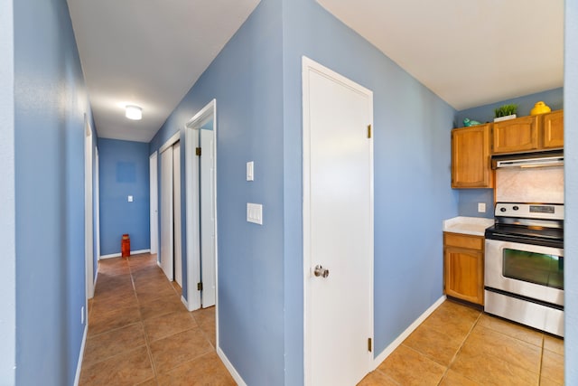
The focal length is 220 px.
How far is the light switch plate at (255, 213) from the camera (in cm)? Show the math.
Opposite edges: (254, 203), (254, 223)
Actual size ≈ 13.1 cm
Size in the image = 223 - 203 = 20 px
Distance from the camera = focal length · actual size / size in the image = 220 · 13.1 / 20 = 144.1 cm
